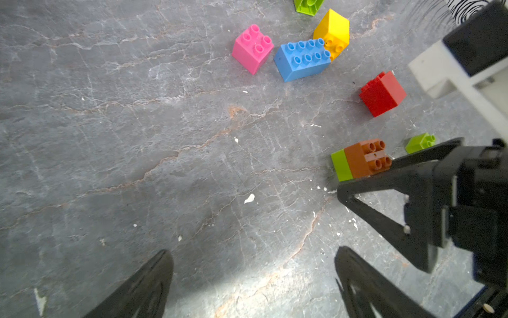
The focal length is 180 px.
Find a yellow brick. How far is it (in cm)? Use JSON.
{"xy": [332, 29], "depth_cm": 21.7}
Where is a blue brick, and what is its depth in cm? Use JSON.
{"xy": [302, 58], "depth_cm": 20.3}
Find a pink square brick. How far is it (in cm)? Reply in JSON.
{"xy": [253, 48], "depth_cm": 18.3}
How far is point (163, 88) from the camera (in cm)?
16.2
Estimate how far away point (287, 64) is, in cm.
20.0
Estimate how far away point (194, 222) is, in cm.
14.5
